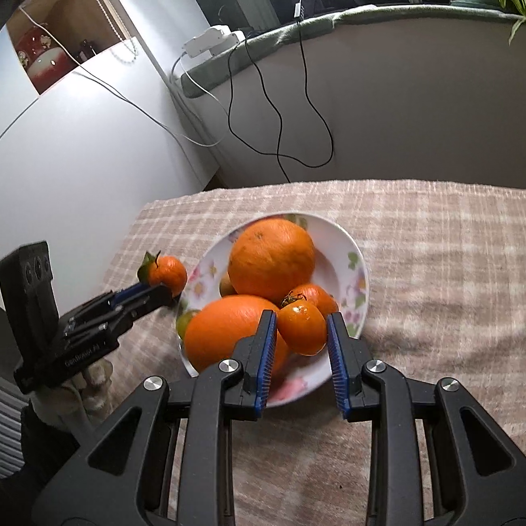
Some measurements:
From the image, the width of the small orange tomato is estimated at 25mm.
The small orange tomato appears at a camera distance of 128mm.
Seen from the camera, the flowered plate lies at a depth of 191mm.
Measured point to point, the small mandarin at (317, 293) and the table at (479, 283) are 139mm apart.
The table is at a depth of 168mm.
